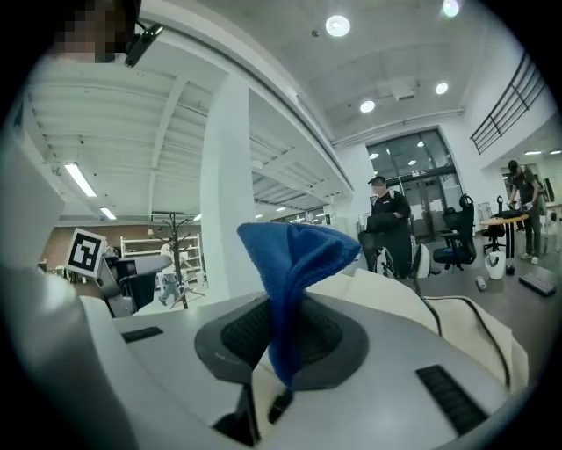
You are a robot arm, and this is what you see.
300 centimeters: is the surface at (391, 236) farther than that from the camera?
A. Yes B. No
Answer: B
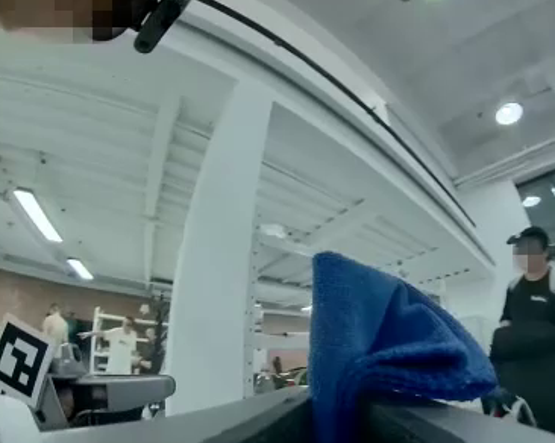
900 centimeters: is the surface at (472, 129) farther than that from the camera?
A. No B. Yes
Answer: A
